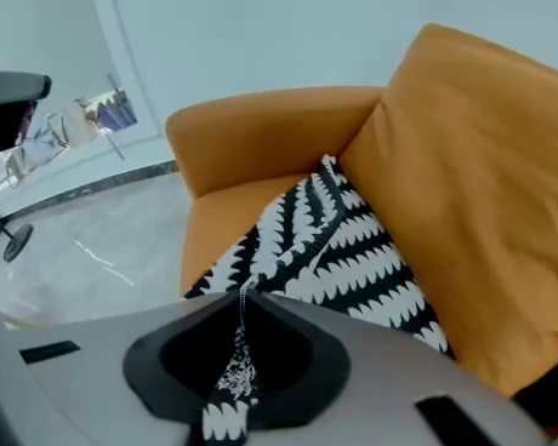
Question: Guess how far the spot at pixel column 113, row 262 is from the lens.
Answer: Roughly 690 millimetres from the viewpoint.

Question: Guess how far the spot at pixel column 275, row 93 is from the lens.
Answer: Roughly 339 millimetres from the viewpoint.

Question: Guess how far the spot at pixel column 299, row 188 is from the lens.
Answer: Roughly 369 millimetres from the viewpoint.

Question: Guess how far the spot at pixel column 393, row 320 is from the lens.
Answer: Roughly 234 millimetres from the viewpoint.

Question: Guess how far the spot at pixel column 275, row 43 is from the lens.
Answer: Roughly 730 millimetres from the viewpoint.

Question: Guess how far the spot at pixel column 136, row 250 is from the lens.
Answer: Roughly 745 millimetres from the viewpoint.

